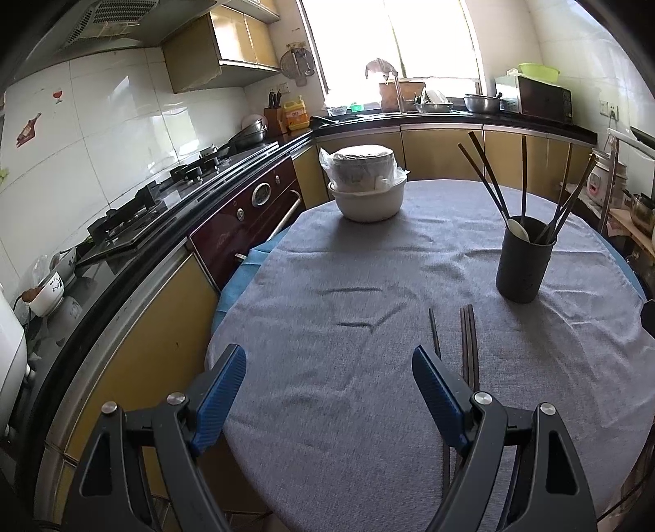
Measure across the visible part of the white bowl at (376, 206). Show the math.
Actual span ≈ 14.9 cm
Edges: (336, 203), (403, 198)
Span in the image = sqrt((403 - 336)^2 + (203 - 198)^2) = 67 px
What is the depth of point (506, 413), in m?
0.060
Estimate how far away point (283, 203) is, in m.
0.770
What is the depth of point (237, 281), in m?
0.471
